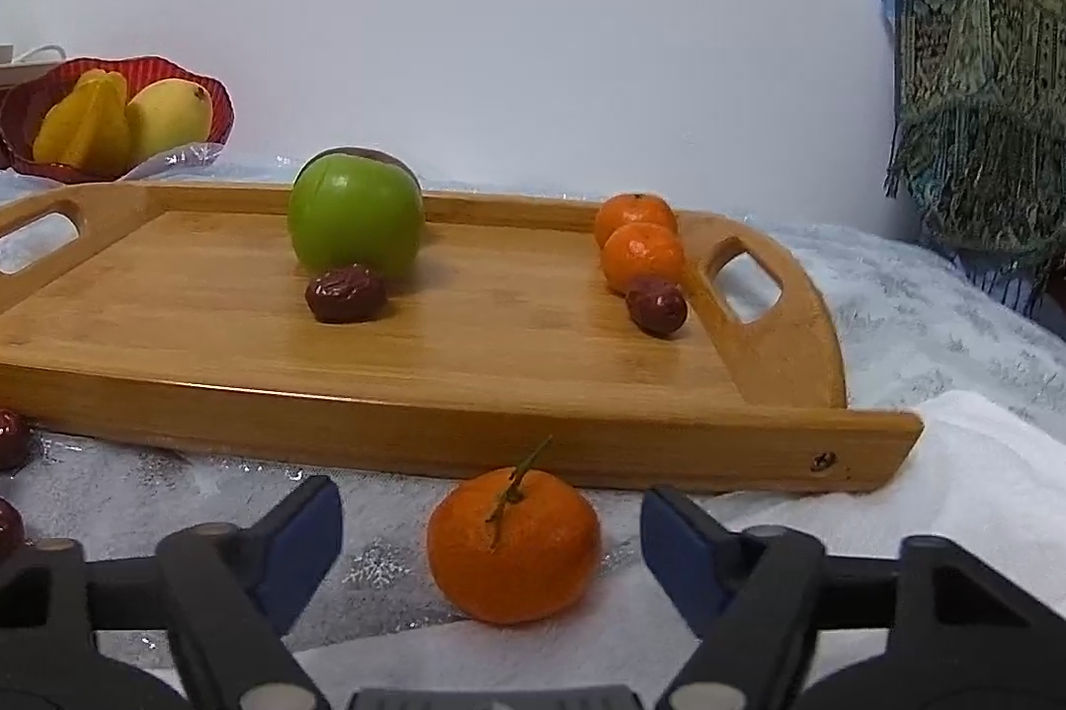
The physical width of the mandarin at pixel x=513, y=542 comes out to 4 cm.
From the viewpoint of this photo, the mandarin at pixel x=513, y=542 is 15 cm away.
